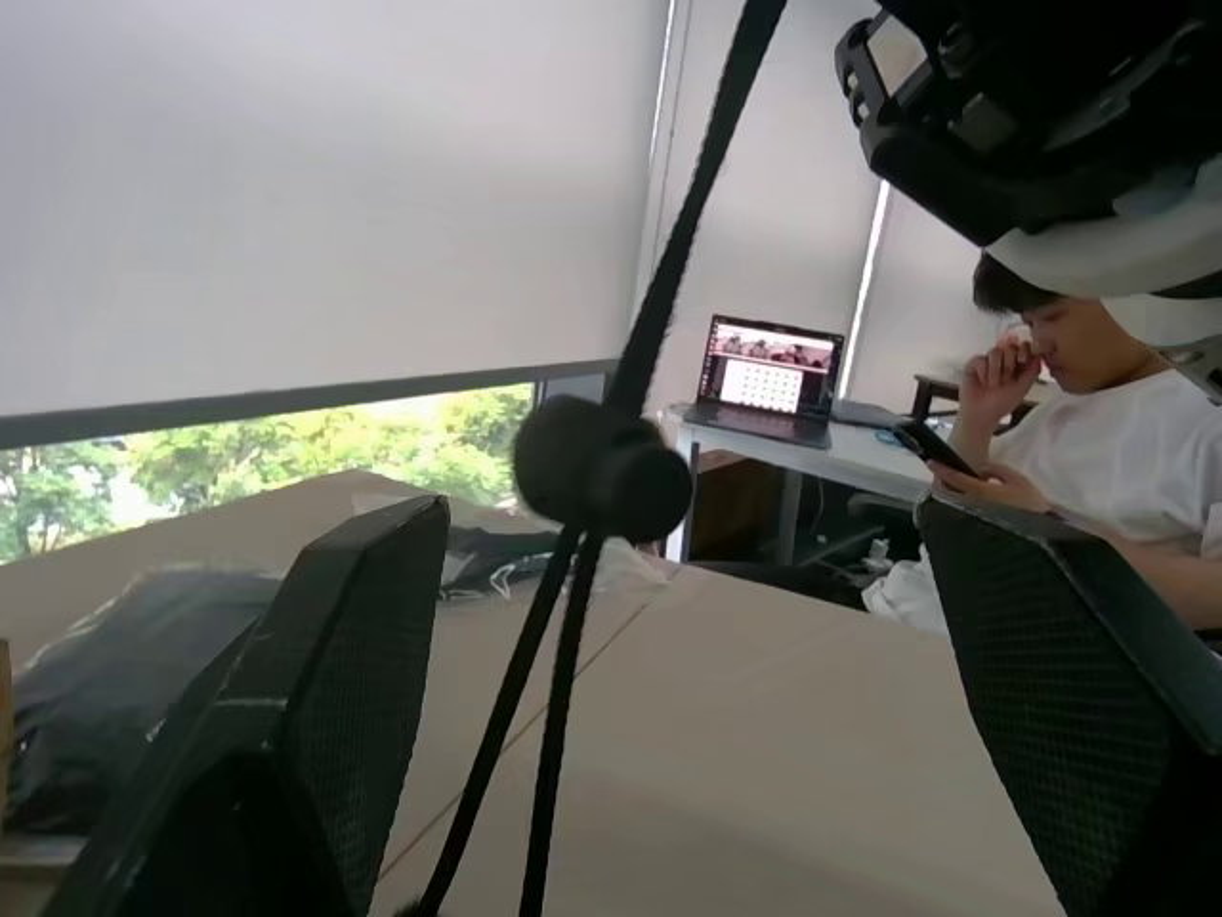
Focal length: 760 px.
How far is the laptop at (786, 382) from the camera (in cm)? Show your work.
Real size: about 26.4 cm
Endpoints: (703, 366), (832, 392)
Size in pixels = sqrt((832 - 703)^2 + (392 - 366)^2) = 132 px
Depth = focal length * real size / size in pixels = 760 * 26.4 / 132 = 152.0 cm
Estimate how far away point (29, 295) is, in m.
0.569
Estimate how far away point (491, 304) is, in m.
1.076
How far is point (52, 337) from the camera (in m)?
0.588
